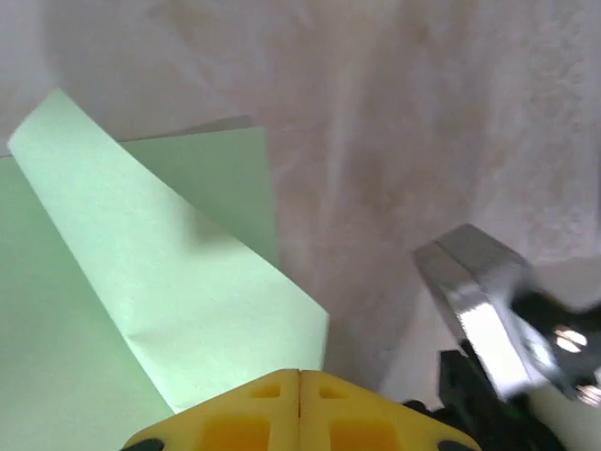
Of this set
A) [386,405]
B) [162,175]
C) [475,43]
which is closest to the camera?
[386,405]

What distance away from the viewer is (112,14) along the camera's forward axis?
0.109m

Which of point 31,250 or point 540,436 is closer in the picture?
point 31,250

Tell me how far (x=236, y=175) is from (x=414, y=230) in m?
0.111

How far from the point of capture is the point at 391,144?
0.655 ft

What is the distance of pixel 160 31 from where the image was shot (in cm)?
11.9

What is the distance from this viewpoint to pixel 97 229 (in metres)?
0.104

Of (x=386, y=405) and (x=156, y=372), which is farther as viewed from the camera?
(x=156, y=372)

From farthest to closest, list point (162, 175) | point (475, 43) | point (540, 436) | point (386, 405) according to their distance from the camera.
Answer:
point (475, 43), point (540, 436), point (162, 175), point (386, 405)

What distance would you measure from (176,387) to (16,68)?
0.090 metres

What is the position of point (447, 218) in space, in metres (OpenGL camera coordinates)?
(0.079, 0.004, -0.240)

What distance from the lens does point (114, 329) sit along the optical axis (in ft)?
0.371

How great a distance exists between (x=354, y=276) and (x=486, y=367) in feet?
0.236

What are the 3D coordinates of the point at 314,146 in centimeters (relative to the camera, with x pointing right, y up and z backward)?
(0.5, 2.9, -16.3)

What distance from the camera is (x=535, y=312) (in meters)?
0.111

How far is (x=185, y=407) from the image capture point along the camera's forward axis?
12.8cm

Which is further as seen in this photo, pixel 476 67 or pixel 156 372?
pixel 476 67

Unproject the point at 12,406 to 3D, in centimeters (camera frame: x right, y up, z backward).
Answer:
(-6.5, -4.1, -9.7)

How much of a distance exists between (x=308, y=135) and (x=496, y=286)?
8.2 cm

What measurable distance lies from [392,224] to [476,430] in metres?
0.090

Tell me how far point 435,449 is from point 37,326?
89mm

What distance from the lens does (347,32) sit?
174mm

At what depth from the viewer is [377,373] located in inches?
7.90
